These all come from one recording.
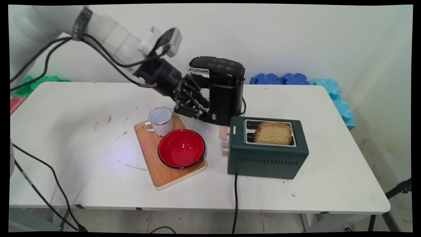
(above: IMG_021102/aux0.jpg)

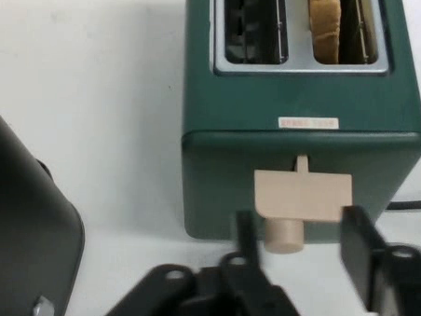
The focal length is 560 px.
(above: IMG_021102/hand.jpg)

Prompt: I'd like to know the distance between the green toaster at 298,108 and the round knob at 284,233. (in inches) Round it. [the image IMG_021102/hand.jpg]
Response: 4 in.

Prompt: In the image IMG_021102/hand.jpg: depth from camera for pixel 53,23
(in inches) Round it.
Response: 21 in.

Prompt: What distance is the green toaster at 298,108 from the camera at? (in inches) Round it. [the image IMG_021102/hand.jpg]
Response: 11 in.

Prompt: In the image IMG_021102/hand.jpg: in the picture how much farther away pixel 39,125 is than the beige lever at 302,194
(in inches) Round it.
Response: 7 in.

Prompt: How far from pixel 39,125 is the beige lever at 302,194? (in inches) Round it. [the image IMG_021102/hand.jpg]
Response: 11 in.

